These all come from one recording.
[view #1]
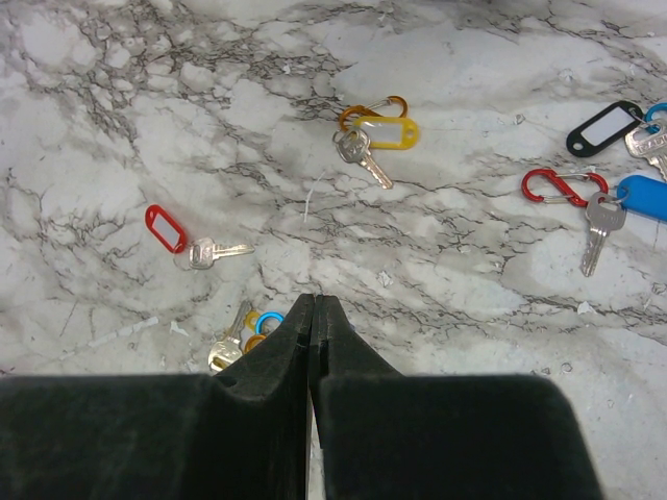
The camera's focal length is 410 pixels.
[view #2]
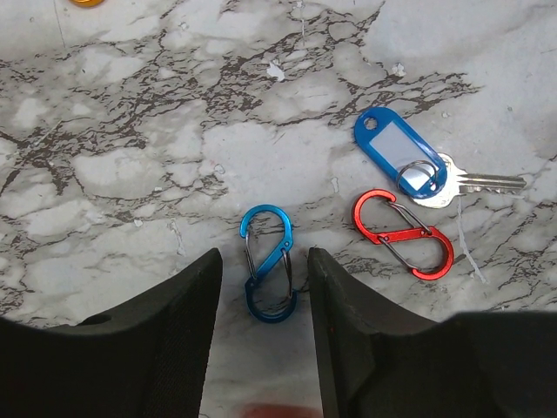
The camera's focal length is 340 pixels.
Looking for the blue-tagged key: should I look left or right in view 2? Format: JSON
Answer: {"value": "right"}
